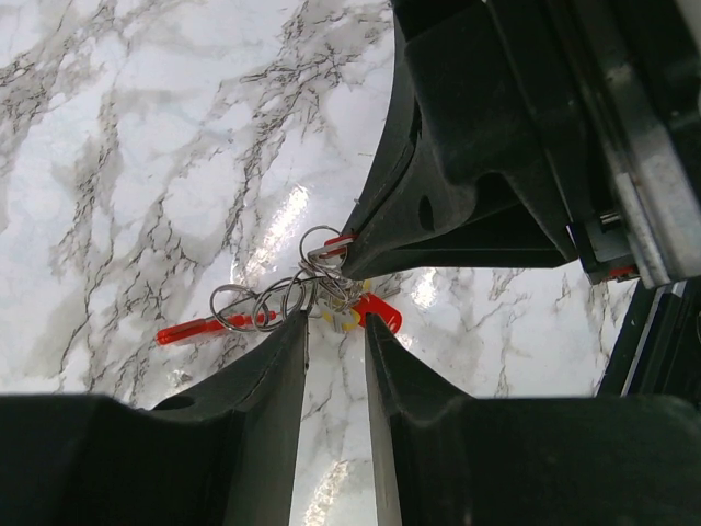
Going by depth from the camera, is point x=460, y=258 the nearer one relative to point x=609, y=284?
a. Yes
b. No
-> a
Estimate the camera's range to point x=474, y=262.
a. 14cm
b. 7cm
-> a
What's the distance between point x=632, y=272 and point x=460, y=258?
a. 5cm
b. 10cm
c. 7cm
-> a
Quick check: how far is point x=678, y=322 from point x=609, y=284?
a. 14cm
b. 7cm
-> b
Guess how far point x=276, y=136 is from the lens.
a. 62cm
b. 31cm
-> b
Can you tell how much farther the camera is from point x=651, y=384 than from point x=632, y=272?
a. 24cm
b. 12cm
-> a
